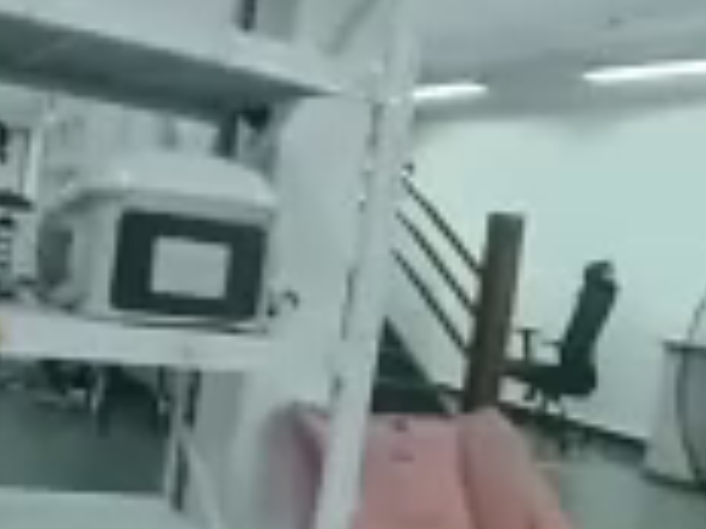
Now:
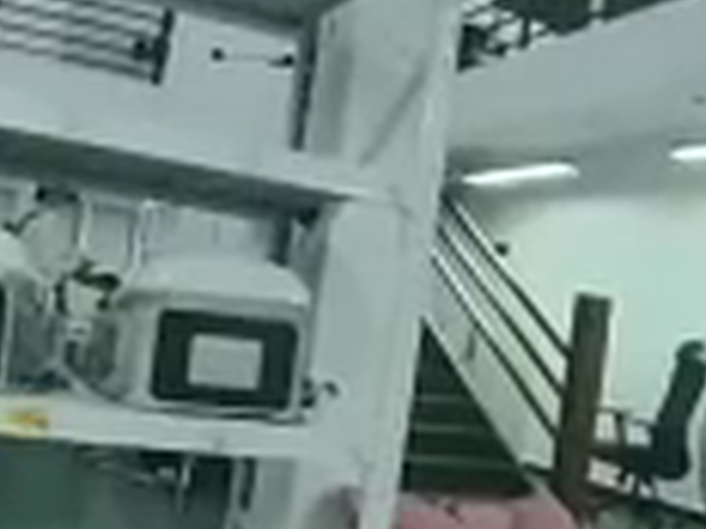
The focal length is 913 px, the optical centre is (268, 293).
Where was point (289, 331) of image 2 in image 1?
[257, 234]
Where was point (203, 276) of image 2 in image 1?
[165, 174]
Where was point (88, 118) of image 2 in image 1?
out of view
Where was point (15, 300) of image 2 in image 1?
out of view
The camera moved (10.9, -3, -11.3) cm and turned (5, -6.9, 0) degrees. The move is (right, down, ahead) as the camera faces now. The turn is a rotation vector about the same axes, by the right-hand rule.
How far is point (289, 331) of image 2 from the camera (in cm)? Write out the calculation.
Same point in image 1: (257, 234)
Lens distortion: small
With the camera's turn undone = (257, 234) rotated by (-5, 6.9, 0) degrees = (367, 314)
Parallax in x = 367 - 289 = 78 px
Pixels from centre = 367 - 268 = 99 px
Depth = (focal length * move right - pixels from centre * move ahead) / parallax = (913 * 10.9 - 99 * (-11.3)) / 78 = (9951.7 - (-1118.7)) / 78 = 11070.4 / 78 = 141.9 cm
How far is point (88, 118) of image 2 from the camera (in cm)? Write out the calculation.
Same point in image 1: out of view, so can't triangulate
Depth ≈ 127.9 cm
